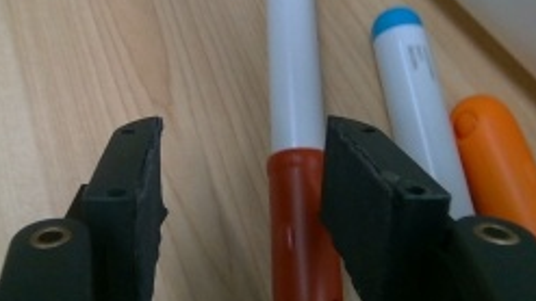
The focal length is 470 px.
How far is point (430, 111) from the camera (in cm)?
12.4
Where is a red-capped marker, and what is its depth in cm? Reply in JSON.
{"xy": [298, 122], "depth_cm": 11.7}
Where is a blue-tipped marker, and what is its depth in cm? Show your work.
Position in the image: (419, 107)
Endpoints: (391, 122), (445, 108)
Size in the image = √((445 − 391)² + (122 − 108)²) = 56 px
Actual size ≈ 1.4 cm
Distance from the camera = focal length × actual size ÷ size in the image = 470 × 1.4 ÷ 56 = 11.8 cm
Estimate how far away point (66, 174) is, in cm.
13.1
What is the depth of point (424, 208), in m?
0.068
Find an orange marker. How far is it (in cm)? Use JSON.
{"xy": [508, 172], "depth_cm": 11.6}
